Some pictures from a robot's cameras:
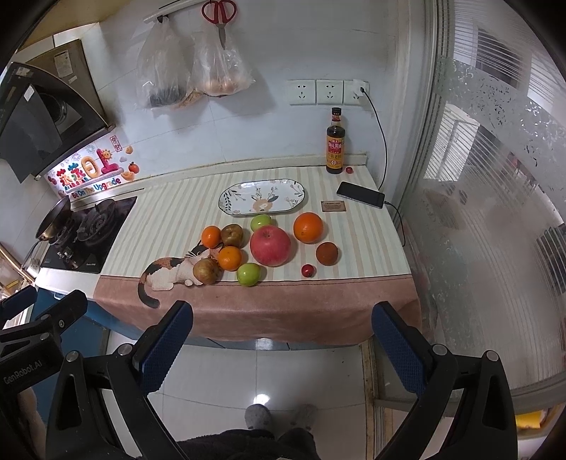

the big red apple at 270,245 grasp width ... 0.103 metres.
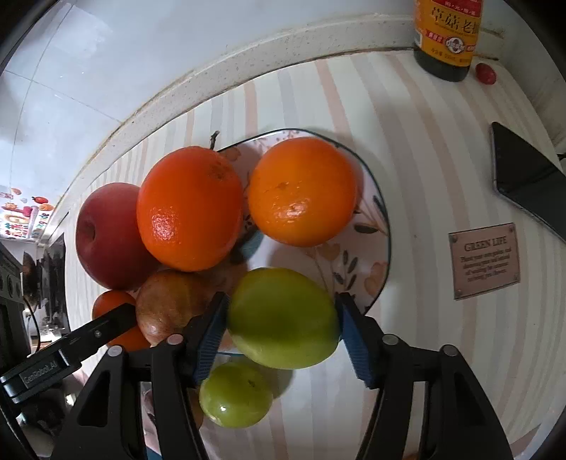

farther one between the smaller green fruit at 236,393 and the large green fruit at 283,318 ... The smaller green fruit.
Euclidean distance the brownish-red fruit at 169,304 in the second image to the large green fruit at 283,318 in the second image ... 0.070 metres.
